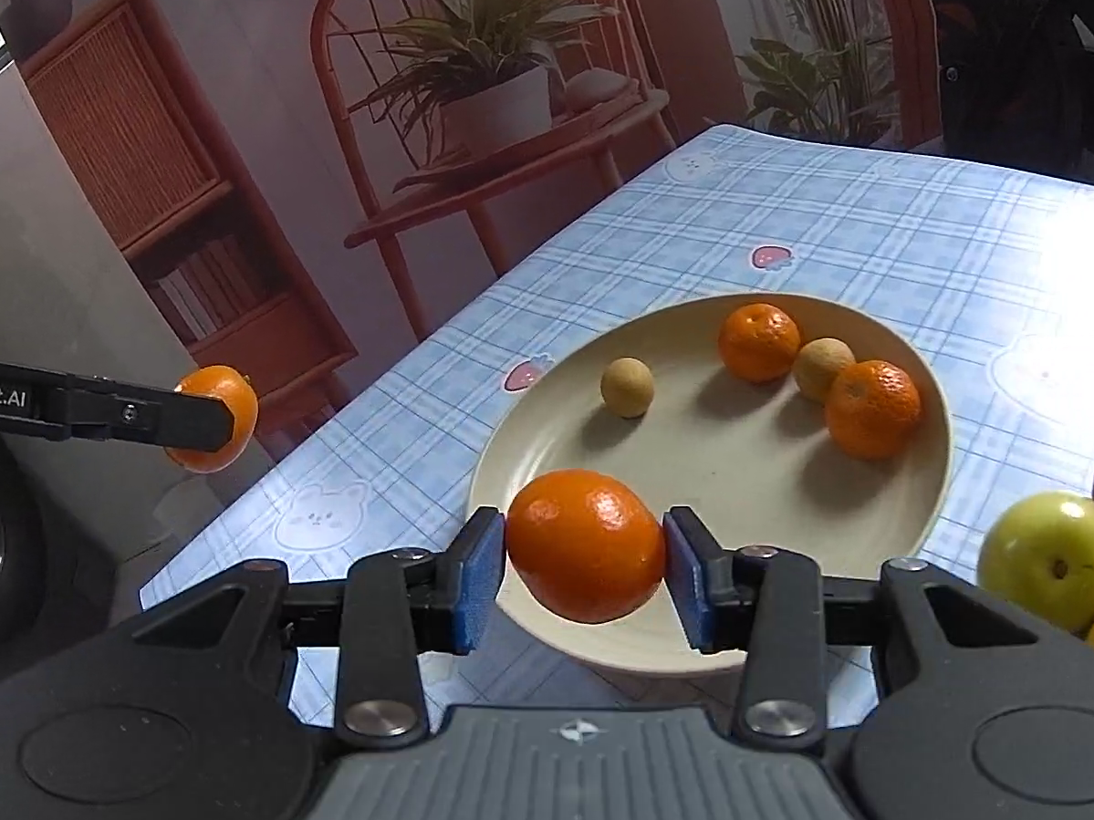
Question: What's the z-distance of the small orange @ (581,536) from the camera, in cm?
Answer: 13.0 centimeters.

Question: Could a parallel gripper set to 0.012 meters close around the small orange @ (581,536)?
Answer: Nope.

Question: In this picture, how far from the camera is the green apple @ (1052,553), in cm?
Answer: 15.2 centimeters.

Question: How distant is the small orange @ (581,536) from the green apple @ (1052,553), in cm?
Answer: 13.6 centimeters.

